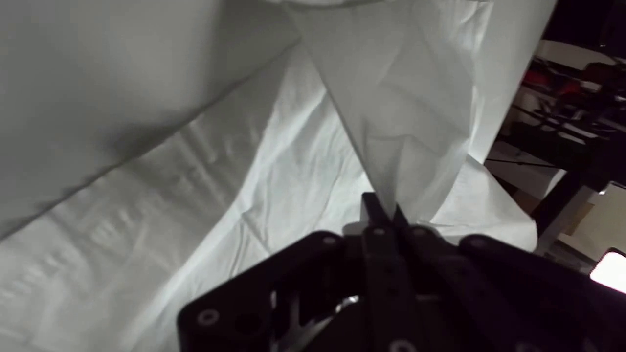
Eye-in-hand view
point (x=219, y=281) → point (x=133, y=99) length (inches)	5.0
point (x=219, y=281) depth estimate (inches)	8.5
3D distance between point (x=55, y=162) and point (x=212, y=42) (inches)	2.7
